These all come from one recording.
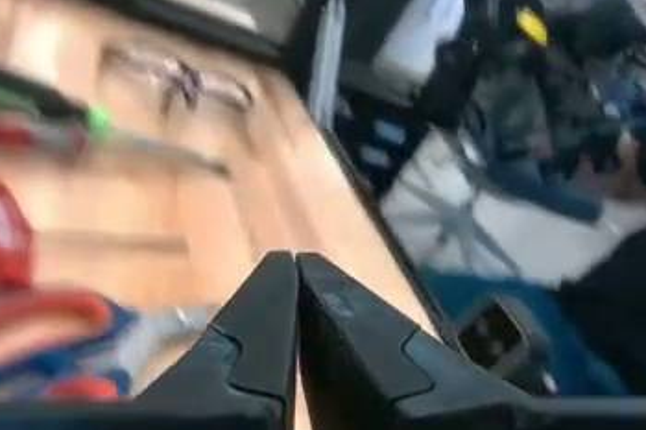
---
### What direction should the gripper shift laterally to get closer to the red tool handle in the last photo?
left

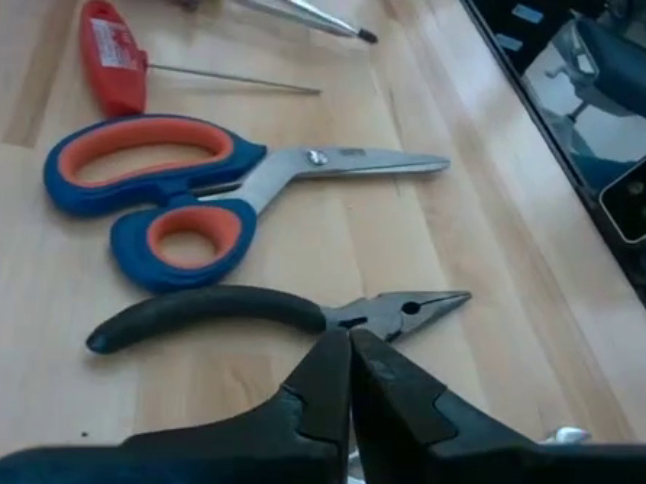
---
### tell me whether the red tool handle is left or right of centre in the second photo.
left

